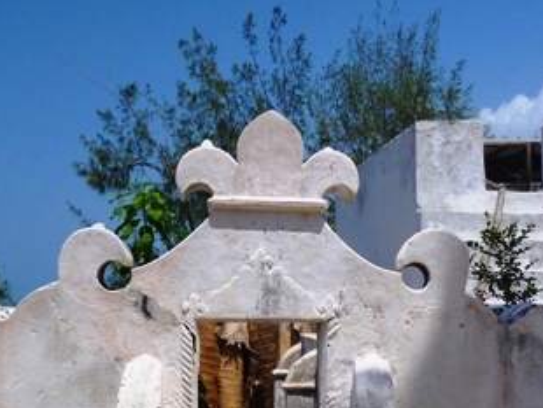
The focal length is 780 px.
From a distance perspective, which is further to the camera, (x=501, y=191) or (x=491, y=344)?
(x=501, y=191)

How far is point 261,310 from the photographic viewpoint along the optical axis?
4789mm

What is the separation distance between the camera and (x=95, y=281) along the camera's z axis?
4783mm

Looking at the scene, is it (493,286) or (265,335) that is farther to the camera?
(265,335)

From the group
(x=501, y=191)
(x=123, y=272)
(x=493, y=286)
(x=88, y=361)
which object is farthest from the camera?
(x=501, y=191)

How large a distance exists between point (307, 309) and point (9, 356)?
1826mm

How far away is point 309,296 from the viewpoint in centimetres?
486

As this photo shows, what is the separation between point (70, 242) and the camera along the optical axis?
15.8ft

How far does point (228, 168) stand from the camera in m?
4.93

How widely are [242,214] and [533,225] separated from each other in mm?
5988

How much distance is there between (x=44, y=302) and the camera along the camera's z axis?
15.7 feet

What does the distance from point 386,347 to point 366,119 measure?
53.6 feet

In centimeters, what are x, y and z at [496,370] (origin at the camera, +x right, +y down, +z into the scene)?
(143, 106, 486)

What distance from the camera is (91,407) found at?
4720 mm

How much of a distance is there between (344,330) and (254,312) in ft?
1.91

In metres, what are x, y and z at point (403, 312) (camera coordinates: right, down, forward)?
(0.84, 0.69, 4.91)

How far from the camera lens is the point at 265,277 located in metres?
4.85

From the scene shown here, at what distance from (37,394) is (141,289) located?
2.89ft

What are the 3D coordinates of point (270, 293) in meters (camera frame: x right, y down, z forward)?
(0.00, 0.56, 4.83)

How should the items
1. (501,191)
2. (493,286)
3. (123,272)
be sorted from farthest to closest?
(501,191)
(493,286)
(123,272)

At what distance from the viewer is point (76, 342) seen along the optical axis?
15.6 feet

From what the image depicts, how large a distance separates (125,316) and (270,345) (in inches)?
273
